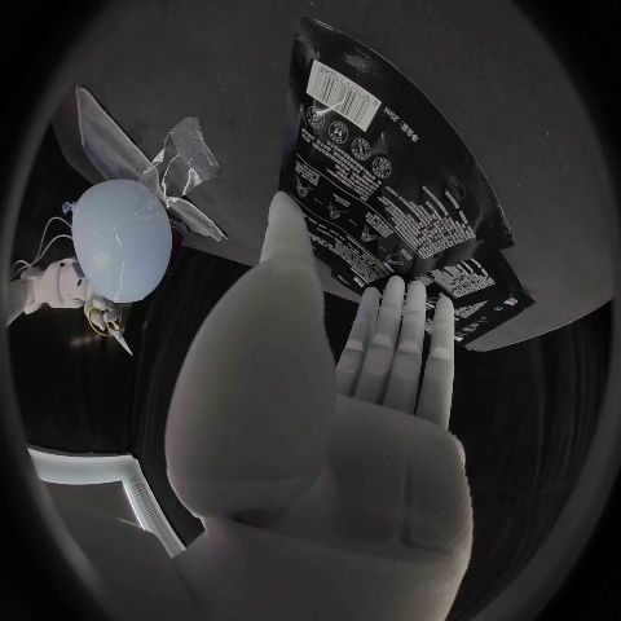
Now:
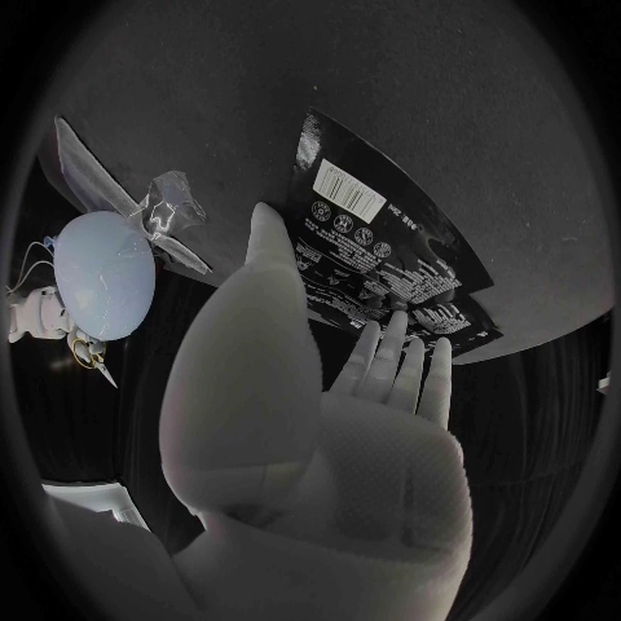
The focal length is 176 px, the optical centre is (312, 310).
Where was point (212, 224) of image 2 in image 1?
[224, 174]
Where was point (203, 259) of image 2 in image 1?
[218, 224]
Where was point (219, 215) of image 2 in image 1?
[230, 161]
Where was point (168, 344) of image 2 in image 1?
[186, 323]
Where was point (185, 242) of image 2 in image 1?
[200, 205]
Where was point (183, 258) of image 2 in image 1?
[198, 223]
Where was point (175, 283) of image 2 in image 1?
[193, 264]
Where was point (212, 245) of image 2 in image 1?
[226, 202]
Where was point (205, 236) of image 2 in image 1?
[218, 192]
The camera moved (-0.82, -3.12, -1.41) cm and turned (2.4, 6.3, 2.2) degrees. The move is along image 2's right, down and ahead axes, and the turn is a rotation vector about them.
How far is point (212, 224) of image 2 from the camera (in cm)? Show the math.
Match in image 1: (224, 174)
Lens distortion: too large to triangulate
Depth by eye: about 15.4 cm
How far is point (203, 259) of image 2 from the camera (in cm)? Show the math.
Match in image 1: (218, 224)
Lens distortion: too large to triangulate
Depth by eye: about 26.2 cm
